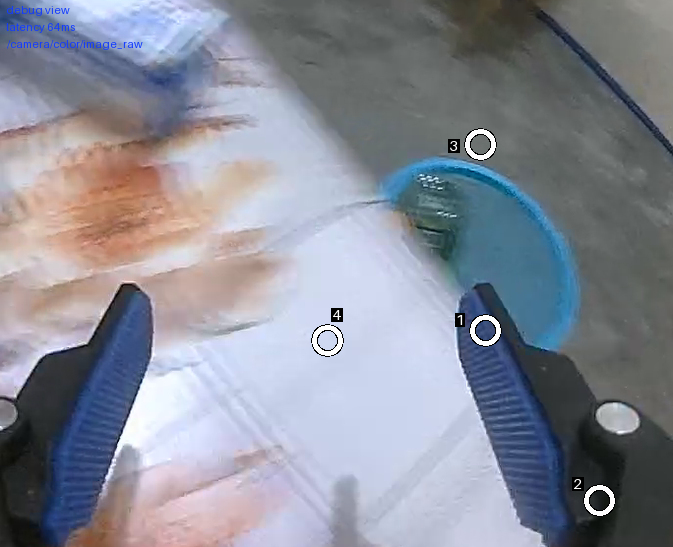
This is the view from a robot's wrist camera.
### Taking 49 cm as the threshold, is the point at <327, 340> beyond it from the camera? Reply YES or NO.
NO.

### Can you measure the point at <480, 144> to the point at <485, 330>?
100.0 cm.

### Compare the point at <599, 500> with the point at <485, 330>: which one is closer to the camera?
The point at <599, 500>.

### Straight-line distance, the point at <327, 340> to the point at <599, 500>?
15.3 cm.

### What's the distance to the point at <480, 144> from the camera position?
105.2 cm.

